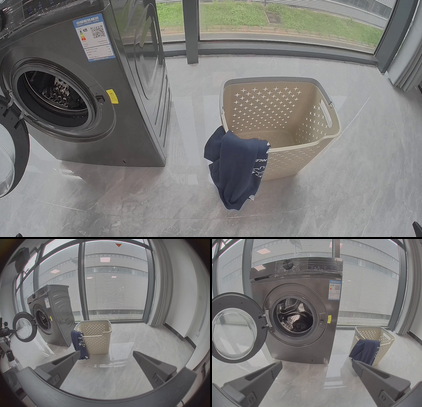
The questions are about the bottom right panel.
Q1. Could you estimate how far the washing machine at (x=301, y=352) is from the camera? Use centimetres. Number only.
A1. 60.6

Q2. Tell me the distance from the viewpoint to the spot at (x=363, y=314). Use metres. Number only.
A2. 1.300

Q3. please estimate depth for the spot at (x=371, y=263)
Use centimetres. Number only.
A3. 89.5

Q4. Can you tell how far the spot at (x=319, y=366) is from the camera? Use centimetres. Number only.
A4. 66.2

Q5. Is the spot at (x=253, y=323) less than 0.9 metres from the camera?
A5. yes

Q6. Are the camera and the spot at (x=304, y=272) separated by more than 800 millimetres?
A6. no

